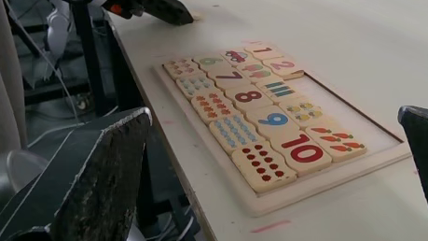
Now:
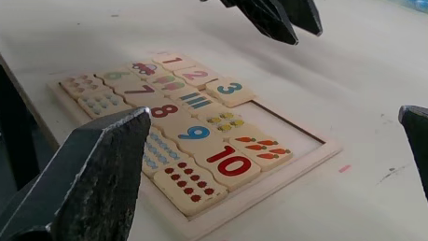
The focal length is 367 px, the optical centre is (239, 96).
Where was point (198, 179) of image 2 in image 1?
[270, 161]
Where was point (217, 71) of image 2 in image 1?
[303, 63]
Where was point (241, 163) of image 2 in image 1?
[314, 151]
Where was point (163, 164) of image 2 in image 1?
[241, 144]
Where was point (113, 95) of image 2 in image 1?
[206, 79]
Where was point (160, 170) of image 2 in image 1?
[238, 149]
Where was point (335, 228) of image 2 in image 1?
[399, 226]
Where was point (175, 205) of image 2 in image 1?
[248, 182]
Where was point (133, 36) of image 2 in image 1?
[230, 26]
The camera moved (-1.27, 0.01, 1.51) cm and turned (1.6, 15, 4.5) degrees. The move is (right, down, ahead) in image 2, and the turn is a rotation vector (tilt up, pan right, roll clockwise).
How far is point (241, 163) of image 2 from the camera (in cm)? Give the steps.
Match in image 1: (314, 151)
Lens distortion: small
With the camera's turn undone = (314, 151) rotated by (-1.6, -15, -4.5) degrees = (221, 158)
Disparity in x = 221 − 241 = -20 px
Pixels from centre = 221 − 239 = -18 px
Depth = (focal length × move right − pixels from centre × move ahead) ÷ disparity = (367 × (-1.27) − (-18) × 1.51) ÷ (-20) = (-466.09 − (-27.18)) ÷ (-20) = -438.91 ÷ (-20) = 21.9 cm
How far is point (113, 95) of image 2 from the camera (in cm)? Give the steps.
Match in image 1: (206, 79)
Lens distortion: small
With the camera's turn undone = (206, 79) rotated by (-1.6, -15, -4.5) degrees = (104, 95)
Disparity in x = 104 − 113 = -9 px, too small to triangulate
Depth by eye ≈ 28.4 cm
